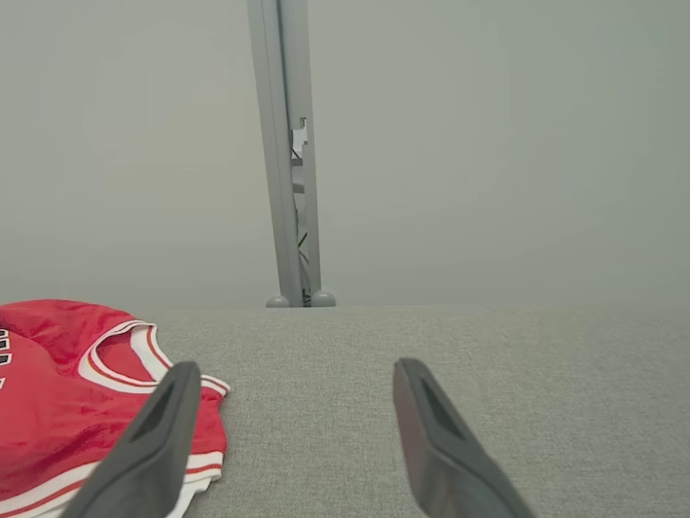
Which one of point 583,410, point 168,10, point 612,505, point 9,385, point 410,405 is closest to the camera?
point 410,405

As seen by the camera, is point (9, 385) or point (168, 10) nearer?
point (9, 385)

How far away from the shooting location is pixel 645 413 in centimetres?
31.1

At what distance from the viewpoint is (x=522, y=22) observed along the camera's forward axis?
2.150 ft

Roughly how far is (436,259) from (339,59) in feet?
1.03

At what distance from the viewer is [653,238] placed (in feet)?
2.47

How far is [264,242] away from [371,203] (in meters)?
0.17

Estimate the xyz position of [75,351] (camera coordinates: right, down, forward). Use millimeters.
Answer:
(-217, 72, 360)

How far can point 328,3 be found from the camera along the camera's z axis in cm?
64.7

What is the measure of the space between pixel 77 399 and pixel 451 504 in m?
0.27

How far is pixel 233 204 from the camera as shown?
28.68 inches

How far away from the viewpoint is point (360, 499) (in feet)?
0.78

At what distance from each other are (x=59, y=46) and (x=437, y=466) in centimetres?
76.4

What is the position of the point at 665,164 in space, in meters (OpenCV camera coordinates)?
(0.428, -0.124, 0.716)

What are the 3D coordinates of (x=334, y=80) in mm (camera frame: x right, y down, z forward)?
(-18, -233, 680)

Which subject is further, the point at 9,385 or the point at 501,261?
the point at 501,261

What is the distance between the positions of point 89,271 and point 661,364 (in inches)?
30.12

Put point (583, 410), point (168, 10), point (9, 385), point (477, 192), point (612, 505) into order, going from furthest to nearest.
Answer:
1. point (477, 192)
2. point (168, 10)
3. point (583, 410)
4. point (9, 385)
5. point (612, 505)

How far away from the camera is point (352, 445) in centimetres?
27.3

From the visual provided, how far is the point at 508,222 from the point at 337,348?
452 mm

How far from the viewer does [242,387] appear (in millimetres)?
328

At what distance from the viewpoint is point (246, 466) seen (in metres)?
0.26

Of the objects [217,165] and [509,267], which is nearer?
[217,165]
